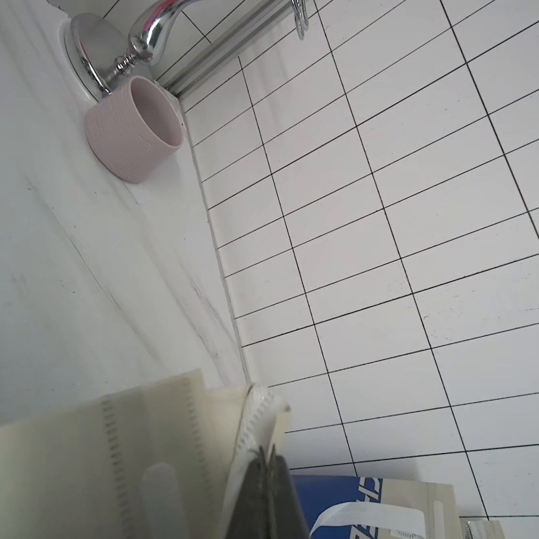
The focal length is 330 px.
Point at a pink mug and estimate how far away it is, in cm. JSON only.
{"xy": [131, 124], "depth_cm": 39.3}
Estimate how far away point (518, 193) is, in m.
0.425
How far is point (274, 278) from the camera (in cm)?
58.2
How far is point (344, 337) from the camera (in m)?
0.524
